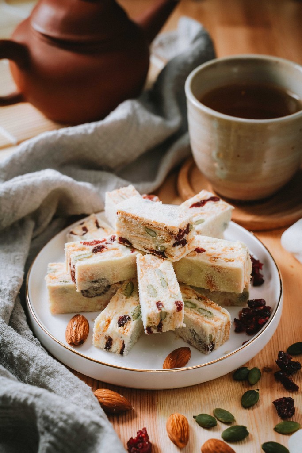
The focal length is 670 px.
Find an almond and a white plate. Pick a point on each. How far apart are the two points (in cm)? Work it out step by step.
Almond: pixel (112, 401), depth ≈ 38.8 cm
White plate: pixel (150, 345), depth ≈ 42.2 cm
Difference across the image ≈ 3.4 cm
Depth difference = 42.2 - 38.8 = 3.4 cm
Straight-line distance = √(difference across the image² + depth difference²) = √(3.4² + 3.4²) = 4.8 cm
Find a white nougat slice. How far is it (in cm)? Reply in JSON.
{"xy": [158, 294], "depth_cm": 40.9}
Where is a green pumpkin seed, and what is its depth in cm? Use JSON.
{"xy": [235, 433], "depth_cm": 37.4}
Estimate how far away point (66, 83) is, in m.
0.549
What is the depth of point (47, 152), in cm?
54.2
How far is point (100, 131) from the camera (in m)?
0.550
